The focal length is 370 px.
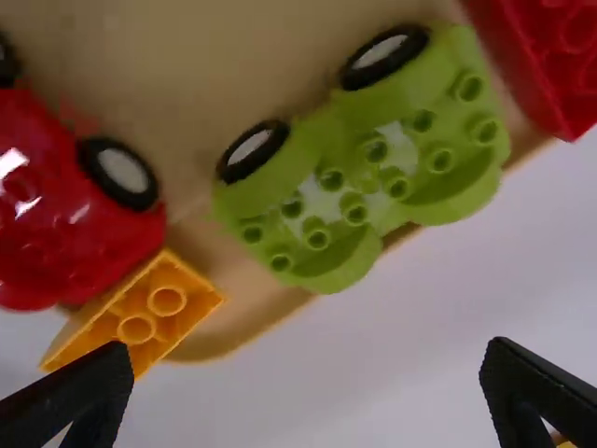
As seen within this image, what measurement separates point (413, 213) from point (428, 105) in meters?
0.036

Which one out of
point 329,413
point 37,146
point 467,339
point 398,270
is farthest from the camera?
point 329,413

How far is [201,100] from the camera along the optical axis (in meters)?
0.119

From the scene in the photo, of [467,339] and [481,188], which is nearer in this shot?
[481,188]

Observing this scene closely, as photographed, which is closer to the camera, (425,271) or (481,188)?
(481,188)

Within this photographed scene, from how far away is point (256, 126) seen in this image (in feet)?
0.410

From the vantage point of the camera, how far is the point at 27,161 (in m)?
0.099

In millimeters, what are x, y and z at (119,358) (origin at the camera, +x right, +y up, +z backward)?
(-46, -33, -89)

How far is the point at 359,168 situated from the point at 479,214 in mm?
81

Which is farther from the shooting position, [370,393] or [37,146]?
[370,393]

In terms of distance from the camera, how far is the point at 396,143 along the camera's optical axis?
0.373 feet

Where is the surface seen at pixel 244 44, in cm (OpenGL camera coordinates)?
(-1.9, 5.7, -11.2)

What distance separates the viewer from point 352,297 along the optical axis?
0.184m

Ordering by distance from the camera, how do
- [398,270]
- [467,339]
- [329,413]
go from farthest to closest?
[329,413]
[467,339]
[398,270]

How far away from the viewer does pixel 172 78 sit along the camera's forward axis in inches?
4.51

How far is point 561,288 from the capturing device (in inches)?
7.96

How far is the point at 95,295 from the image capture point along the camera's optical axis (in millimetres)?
131

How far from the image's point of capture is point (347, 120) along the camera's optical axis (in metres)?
0.112

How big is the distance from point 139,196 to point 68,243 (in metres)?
0.026

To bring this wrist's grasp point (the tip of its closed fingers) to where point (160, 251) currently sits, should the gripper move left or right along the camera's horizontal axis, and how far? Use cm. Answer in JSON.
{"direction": "left", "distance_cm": 5.1}

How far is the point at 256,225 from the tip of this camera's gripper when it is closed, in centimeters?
4.7

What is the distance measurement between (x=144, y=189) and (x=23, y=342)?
0.117 m

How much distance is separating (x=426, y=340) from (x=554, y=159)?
115 millimetres

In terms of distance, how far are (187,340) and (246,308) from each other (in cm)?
3.2

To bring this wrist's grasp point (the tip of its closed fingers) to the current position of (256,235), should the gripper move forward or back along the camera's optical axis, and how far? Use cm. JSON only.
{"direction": "forward", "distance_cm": 3.0}

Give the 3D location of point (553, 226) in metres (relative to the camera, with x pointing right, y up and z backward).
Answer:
(0.121, 0.001, -0.176)

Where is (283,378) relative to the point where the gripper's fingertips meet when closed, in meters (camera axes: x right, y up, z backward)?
(-0.014, -0.053, -0.116)
